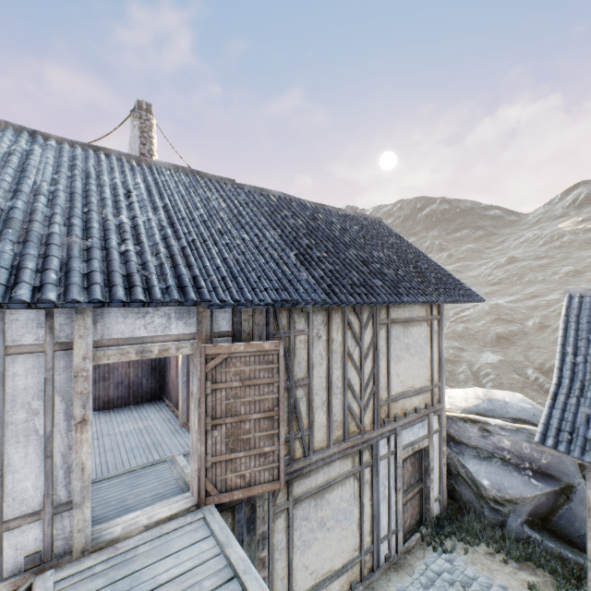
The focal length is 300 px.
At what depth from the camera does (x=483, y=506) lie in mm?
7758

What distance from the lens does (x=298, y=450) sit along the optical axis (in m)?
5.15

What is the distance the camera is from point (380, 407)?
255 inches

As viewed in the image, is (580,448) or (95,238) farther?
(580,448)

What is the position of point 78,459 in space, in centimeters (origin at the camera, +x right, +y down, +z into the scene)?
(-242, 182, 329)

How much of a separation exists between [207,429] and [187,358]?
3001mm

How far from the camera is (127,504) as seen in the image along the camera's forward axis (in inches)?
169

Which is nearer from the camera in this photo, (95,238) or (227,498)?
(95,238)

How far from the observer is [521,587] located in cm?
602

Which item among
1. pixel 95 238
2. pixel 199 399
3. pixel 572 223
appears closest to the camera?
pixel 95 238

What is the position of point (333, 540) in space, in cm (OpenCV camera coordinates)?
(73, 465, 561)

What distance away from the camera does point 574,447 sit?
5297mm

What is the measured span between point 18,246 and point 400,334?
266 inches

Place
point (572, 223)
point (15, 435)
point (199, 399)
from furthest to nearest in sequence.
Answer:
point (572, 223) → point (199, 399) → point (15, 435)

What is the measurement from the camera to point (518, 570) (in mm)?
6414

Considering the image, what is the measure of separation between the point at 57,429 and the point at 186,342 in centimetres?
162

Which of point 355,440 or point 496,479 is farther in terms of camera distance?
point 496,479

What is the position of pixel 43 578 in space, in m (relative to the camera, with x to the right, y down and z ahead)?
(-2.55, 2.87, 2.99)

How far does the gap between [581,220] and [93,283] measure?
96107 mm

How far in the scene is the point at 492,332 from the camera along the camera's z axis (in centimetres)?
3622

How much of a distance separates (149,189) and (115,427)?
5.39 m

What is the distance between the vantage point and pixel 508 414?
29.9 ft

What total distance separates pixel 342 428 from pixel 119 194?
5.75 m
